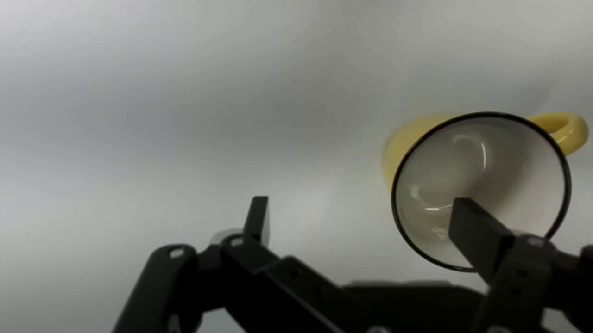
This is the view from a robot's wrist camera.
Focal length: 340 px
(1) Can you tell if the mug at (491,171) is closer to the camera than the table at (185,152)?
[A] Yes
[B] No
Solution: A
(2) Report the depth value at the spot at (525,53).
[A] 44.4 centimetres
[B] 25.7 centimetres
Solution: B
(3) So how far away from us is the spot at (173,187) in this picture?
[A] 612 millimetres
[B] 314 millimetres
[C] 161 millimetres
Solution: B
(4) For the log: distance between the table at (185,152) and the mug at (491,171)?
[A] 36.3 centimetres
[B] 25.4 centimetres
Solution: B
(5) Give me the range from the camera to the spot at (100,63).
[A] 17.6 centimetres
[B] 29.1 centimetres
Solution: B
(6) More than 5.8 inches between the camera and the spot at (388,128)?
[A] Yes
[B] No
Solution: A
